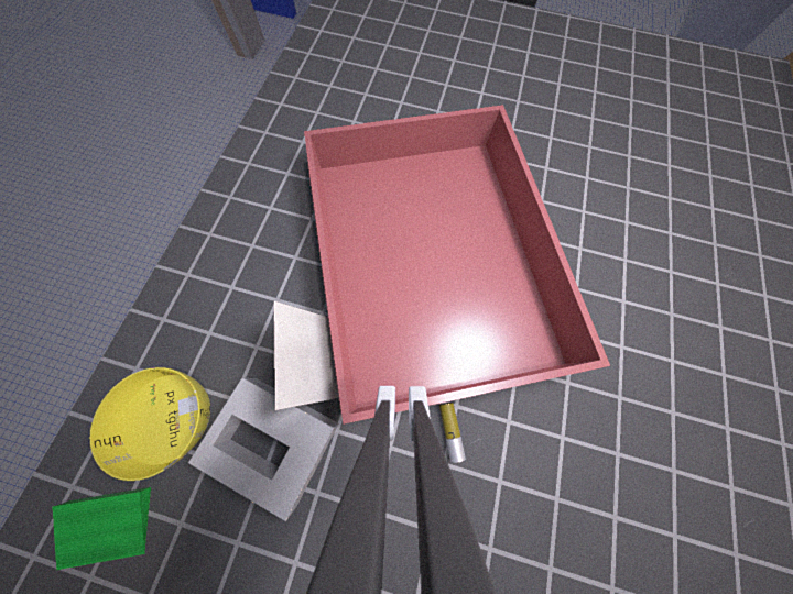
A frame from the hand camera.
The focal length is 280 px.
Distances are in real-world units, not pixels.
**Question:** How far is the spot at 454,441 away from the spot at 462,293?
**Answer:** 0.148 m.

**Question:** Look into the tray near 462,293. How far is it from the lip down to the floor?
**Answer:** 0.051 m.

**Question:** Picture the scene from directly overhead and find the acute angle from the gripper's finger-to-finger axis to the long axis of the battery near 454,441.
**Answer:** 80°.

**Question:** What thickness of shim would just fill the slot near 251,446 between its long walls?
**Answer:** 0.028 m.

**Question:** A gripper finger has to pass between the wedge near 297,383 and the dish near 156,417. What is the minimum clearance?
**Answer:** 0.088 m.

